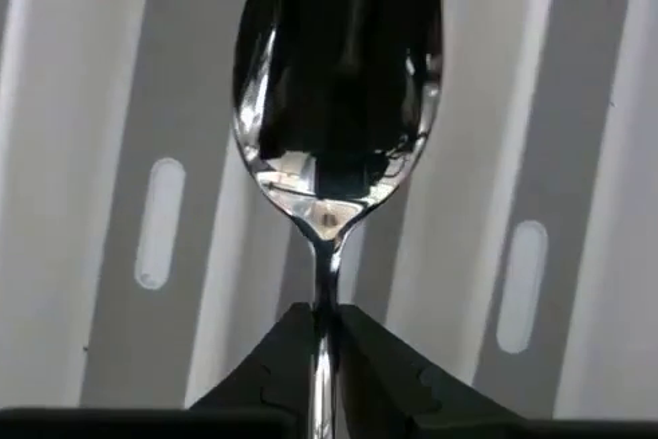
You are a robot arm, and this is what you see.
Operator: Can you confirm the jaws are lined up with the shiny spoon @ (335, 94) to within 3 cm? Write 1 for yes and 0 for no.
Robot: 0
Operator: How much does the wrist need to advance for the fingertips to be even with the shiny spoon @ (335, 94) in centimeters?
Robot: 1.1 cm
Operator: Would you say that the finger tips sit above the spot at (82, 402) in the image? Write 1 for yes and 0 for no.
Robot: 1
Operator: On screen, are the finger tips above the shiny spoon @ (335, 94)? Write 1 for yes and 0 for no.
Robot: 0
